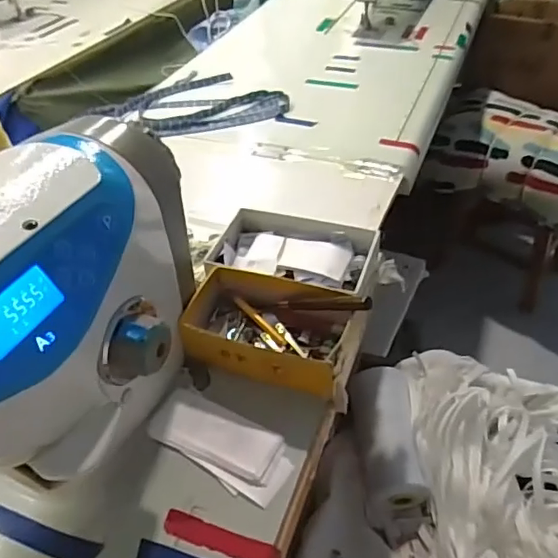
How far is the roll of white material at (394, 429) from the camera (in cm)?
67.9
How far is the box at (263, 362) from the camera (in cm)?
49.4
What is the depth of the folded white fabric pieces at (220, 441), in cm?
44.5
